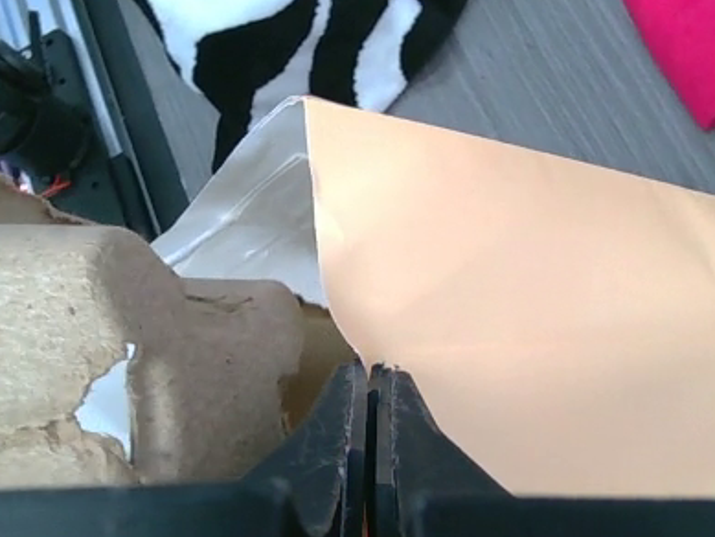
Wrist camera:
[INFO] the spot at pixel 184,100 camera depth: 577 mm
[INFO] Distance (the spot at pixel 690,67, the spot at pixel 184,100): 368 mm
[INFO] closest between the spot at pixel 168,366 and the spot at pixel 328,170: the spot at pixel 168,366
[INFO] less depth (the spot at pixel 690,67 vs the spot at pixel 405,140): the spot at pixel 405,140
[INFO] the spot at pixel 655,140 depth: 460 mm
[INFO] measured distance the spot at pixel 168,366 to the spot at pixel 655,140: 422 mm
